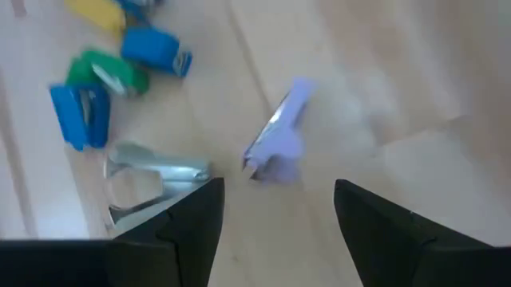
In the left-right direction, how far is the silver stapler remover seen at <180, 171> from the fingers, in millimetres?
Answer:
Close to 50 mm left.
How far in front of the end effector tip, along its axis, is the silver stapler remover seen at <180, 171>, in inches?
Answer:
Around 1.1 in forward.
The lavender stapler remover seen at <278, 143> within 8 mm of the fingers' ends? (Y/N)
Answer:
N
